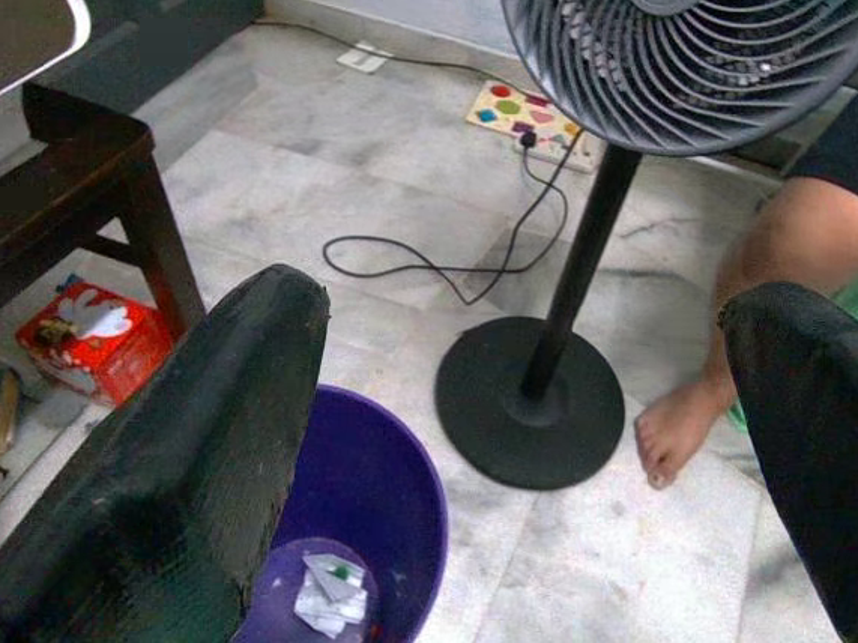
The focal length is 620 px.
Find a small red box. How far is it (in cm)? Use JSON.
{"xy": [96, 341], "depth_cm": 79.1}
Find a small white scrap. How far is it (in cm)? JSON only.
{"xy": [331, 601], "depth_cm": 71.8}
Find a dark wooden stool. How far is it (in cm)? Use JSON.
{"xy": [93, 176], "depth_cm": 55.0}
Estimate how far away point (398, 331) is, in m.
1.001
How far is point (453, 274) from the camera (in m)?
1.094
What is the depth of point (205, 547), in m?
0.063
